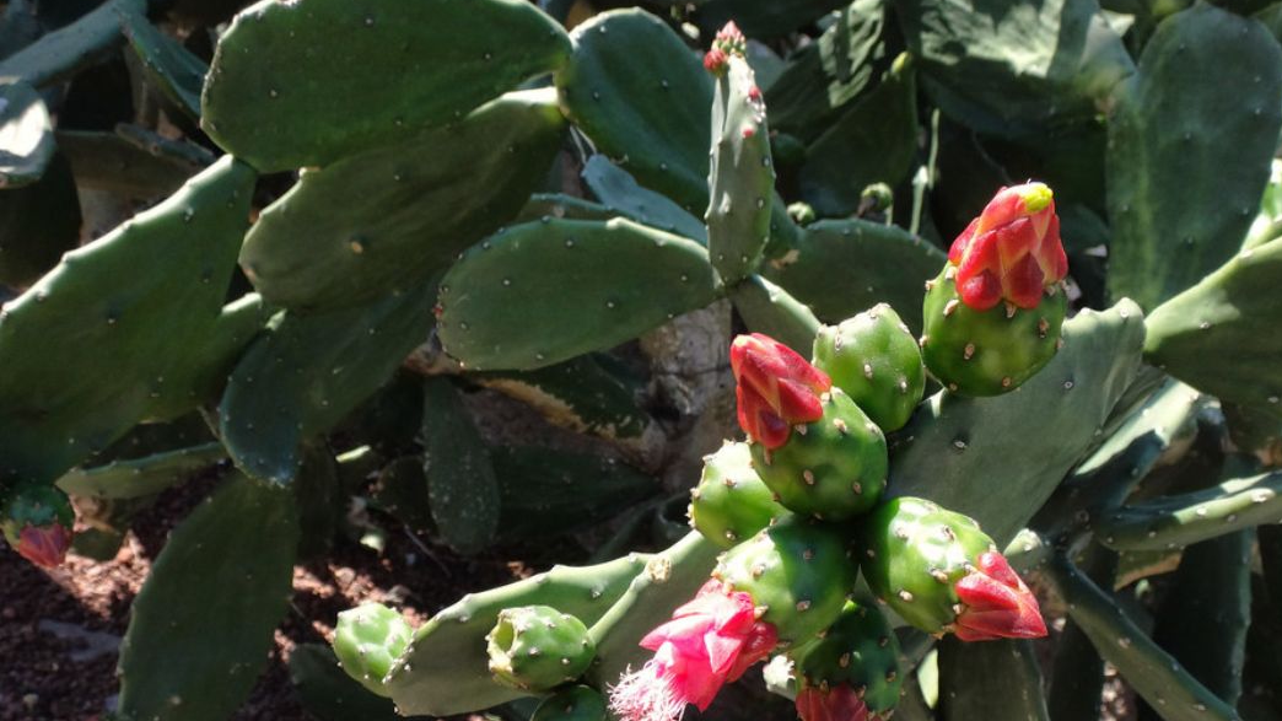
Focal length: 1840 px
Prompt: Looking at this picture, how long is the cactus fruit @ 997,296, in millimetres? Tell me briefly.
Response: I'd guess 74 millimetres.

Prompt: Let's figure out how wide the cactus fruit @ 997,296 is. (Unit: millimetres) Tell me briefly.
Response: Somewhere near 44 millimetres.

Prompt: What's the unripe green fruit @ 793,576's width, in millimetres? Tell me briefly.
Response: Something like 42 millimetres.

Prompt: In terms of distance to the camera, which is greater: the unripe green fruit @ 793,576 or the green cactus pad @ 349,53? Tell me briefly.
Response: Probably the green cactus pad.

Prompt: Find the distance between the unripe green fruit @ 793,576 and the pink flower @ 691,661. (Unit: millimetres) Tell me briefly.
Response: It's about 47 millimetres.

